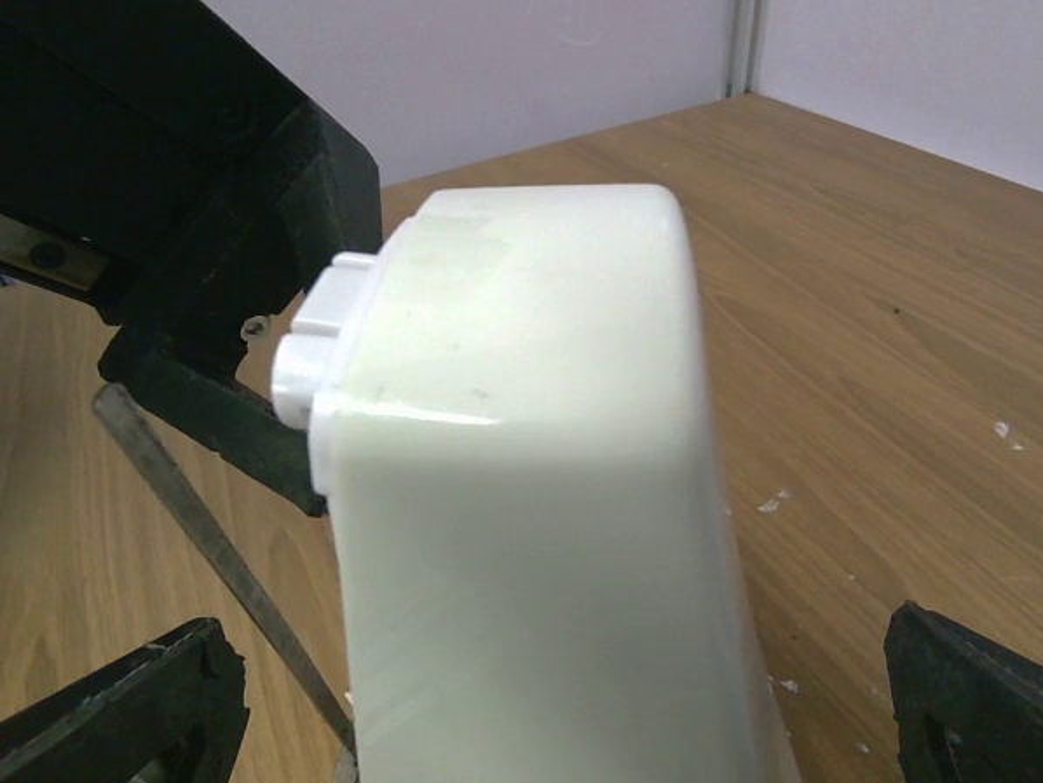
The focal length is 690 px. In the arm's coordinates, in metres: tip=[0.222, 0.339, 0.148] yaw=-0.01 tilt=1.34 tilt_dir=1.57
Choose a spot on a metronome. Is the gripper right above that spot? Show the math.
Metronome: at (541, 524)
Where the gripper would land: (564, 655)
Gap right in the image: about 0.000 m
Gap up in the image: about -0.021 m (measured parallel to the ground, though from here the point appears above the landing spot)
Image right, in the arm's axes = (cos(yaw), sin(yaw)) = (cos(-0.01), sin(-0.01)) = (1.000, -0.010)
Image up, in the arm's axes = (-sin(yaw), cos(yaw)) = (0.010, 1.000)
Move = gap right * image right + gap up * image up = 0.000 * (1.000, -0.010) + (-0.021) * (0.010, 1.000) = (0.000, -0.021) m
Target = tip + move = (0.222, 0.339) + (0.000, -0.021) = (0.222, 0.318) m
Length of the move = sqrt(0.000^2 + (-0.021)^2) = 0.021 m
Lined up (within 0.02 m)? 0.021 >= 0.02, so no
